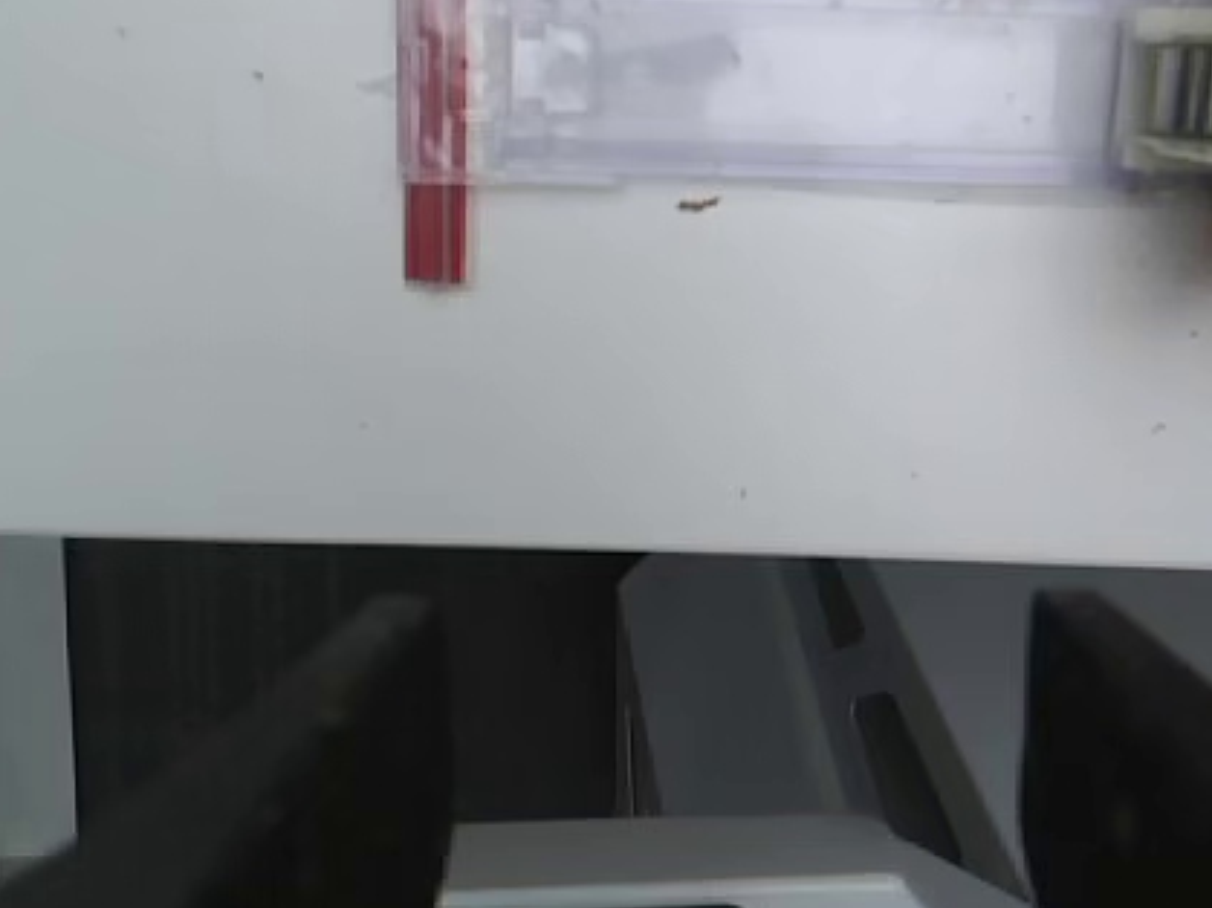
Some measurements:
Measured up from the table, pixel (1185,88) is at 28 mm.
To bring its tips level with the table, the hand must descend 132 mm.
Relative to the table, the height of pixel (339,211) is 0 mm.
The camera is 244 mm above the table.
